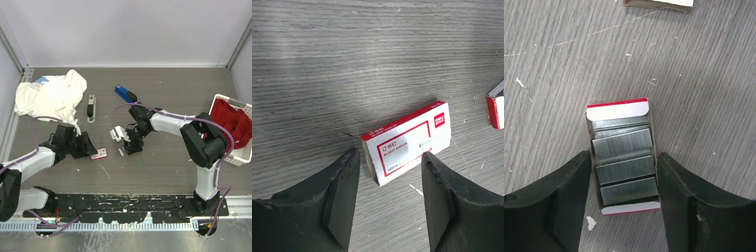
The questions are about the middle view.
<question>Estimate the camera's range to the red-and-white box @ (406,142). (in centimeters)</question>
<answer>The camera is 15.5 centimeters from the red-and-white box @ (406,142).</answer>
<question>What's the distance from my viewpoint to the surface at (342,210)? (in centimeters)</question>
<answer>It's 9.9 centimeters away.</answer>
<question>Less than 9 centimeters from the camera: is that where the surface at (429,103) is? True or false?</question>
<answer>False</answer>
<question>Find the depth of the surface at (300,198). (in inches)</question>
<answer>It's 2.8 inches away.</answer>
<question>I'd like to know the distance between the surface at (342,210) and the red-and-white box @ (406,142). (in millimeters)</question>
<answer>Estimated: 71 millimeters.</answer>
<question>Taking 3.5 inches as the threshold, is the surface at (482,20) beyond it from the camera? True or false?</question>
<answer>True</answer>
